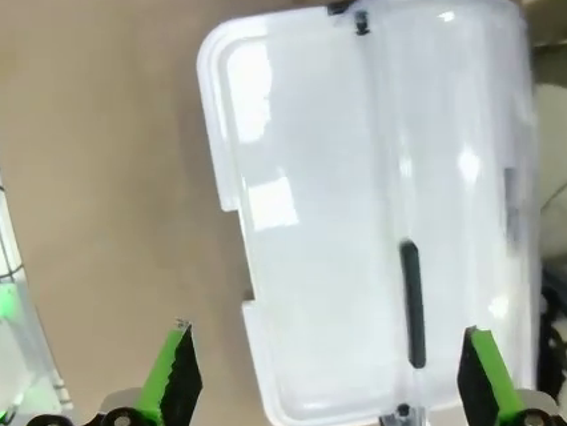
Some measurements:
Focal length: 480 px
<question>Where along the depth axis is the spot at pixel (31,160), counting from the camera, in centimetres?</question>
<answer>Estimated at 47.9 cm.</answer>
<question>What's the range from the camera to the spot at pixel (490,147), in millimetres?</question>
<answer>The spot at pixel (490,147) sits about 475 mm away.</answer>
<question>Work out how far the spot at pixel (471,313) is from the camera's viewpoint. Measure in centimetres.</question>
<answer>I'd say 51.9 cm.</answer>
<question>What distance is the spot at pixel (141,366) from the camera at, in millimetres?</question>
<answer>That's 538 mm.</answer>
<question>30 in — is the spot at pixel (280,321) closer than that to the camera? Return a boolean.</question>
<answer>true</answer>
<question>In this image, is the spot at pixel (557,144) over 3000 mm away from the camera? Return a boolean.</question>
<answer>false</answer>
